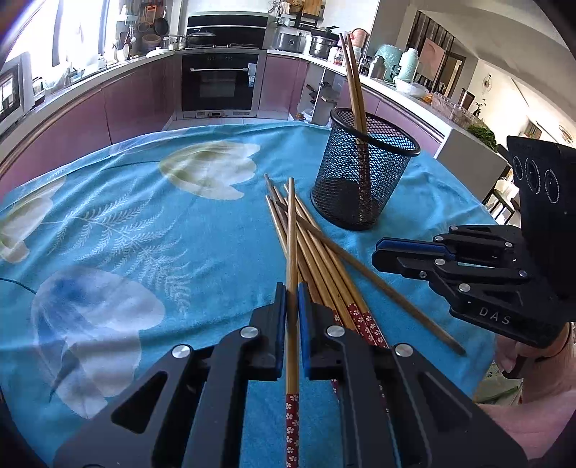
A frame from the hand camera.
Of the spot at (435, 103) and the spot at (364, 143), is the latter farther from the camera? no
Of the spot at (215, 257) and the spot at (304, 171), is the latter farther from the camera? yes
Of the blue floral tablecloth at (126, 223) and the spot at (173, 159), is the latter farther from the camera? yes
